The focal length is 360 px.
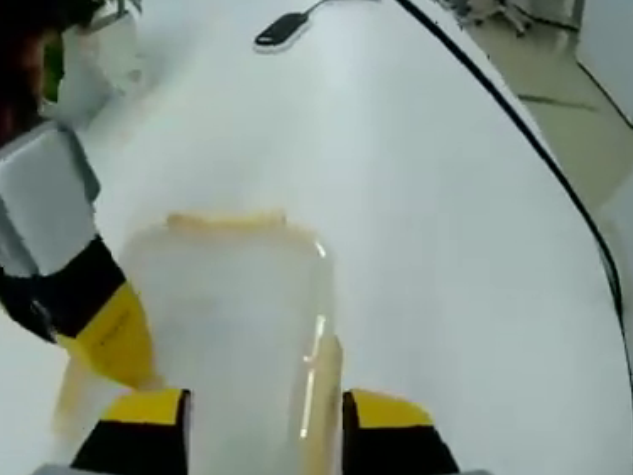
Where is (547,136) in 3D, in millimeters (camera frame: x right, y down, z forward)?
(1224, -501, 1516)

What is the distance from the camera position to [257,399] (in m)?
0.187

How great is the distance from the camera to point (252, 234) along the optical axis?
0.256 m

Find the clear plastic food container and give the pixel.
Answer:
(238, 349)

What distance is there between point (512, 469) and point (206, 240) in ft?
0.847

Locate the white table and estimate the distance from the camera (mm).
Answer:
(444, 195), 264 mm

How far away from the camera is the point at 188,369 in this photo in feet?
0.653

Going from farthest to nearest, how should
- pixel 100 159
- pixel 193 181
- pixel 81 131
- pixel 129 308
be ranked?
pixel 81 131 > pixel 100 159 > pixel 193 181 > pixel 129 308

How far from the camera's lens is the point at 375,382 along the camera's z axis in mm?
190

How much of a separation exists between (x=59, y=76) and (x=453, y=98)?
17.31 inches

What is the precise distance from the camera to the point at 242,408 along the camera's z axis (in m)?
0.185

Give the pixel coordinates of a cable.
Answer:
(284, 27)

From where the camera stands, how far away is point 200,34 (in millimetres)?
504

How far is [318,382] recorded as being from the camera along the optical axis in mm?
192

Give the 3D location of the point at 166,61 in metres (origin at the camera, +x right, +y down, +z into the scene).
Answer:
(-0.219, -0.264, 0.453)

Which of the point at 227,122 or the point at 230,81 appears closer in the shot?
the point at 227,122

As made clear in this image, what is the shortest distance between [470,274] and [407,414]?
156 mm

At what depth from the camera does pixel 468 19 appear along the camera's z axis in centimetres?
218.8

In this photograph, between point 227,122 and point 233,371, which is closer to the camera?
point 233,371

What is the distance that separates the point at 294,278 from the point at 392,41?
370 mm
